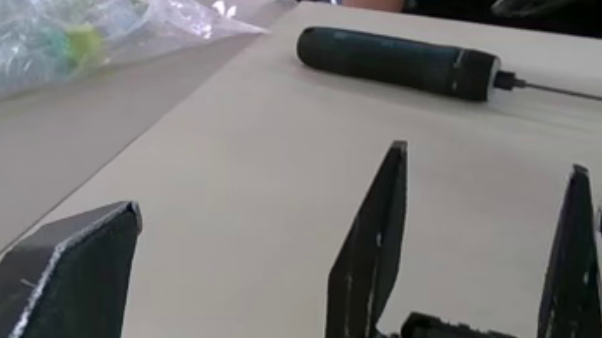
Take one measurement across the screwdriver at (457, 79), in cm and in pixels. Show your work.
True span ~ 3.7 cm
Edges: (454, 96), (463, 50)
Span in the image = sqrt((463 - 454)**2 + (96 - 50)**2) = 47 px
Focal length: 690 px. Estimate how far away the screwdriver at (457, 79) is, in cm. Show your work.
Depth = focal length * true span / span in the image = 690 * 3.7 / 47 = 54.3 cm
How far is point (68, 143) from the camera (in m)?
0.461
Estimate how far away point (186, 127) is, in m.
0.489
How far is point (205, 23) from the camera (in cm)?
65.9
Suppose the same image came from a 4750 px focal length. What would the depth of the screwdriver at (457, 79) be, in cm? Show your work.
Depth = focal length * true span / span in the image = 4750 * 3.7 / 47 = 373.9 cm
